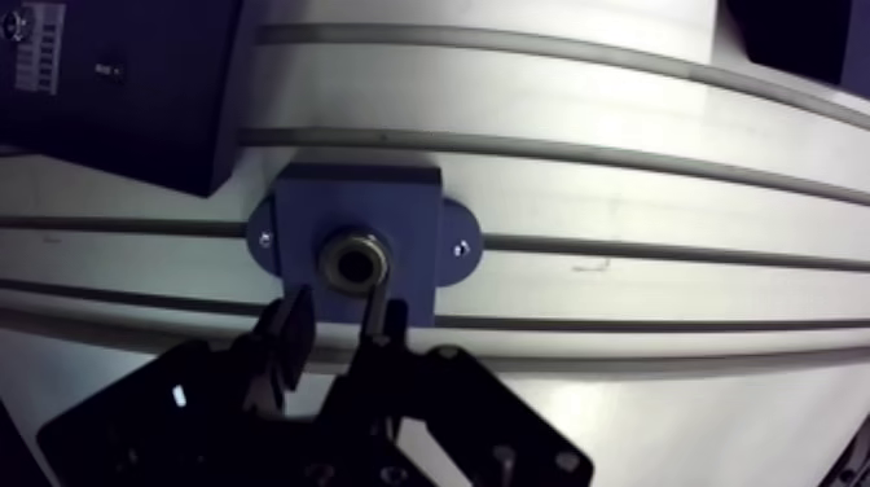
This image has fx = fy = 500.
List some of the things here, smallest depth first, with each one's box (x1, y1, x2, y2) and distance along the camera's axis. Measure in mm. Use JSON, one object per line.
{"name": "dark blue box", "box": [0, 0, 262, 196], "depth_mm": 207}
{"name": "blue square block", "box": [273, 163, 444, 326], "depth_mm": 217}

